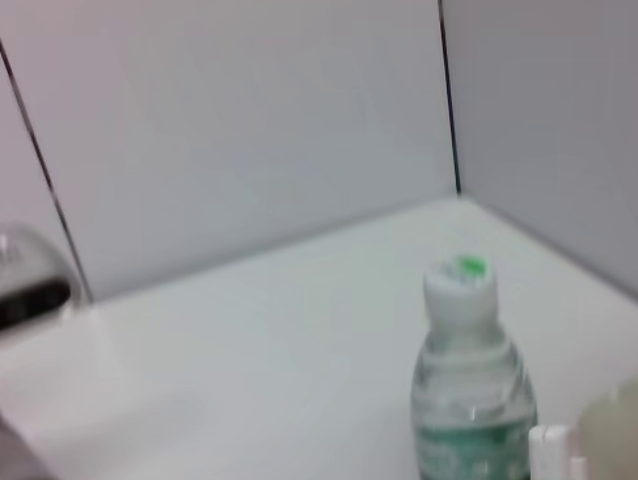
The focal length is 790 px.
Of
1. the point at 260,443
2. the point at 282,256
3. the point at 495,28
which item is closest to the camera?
the point at 260,443

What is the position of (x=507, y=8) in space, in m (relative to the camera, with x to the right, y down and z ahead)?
(0.160, -0.195, 0.676)

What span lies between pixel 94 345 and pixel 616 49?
48.9 centimetres

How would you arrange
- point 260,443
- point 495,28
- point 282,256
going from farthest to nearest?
point 282,256 > point 495,28 > point 260,443

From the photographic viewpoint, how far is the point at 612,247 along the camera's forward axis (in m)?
0.63

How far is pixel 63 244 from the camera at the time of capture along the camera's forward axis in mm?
774

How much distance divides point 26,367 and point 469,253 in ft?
1.33

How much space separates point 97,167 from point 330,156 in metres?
0.23

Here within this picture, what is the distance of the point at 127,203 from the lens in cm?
77.6

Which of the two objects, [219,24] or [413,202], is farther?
[413,202]

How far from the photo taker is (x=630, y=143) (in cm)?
57.7

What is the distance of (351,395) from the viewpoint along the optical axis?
575 mm

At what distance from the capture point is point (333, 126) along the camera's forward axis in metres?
0.80

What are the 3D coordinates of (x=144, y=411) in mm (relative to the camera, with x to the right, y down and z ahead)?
(-131, 130, 606)

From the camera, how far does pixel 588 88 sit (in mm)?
603

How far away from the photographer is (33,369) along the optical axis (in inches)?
27.24

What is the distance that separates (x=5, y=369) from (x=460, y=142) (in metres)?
0.49

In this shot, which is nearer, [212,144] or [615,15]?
[615,15]

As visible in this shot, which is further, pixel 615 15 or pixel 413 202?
pixel 413 202

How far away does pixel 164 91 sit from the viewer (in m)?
0.74

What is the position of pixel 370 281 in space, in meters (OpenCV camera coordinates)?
(0.047, 0.038, 0.727)

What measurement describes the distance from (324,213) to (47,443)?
366 millimetres

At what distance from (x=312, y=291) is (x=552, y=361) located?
241 mm
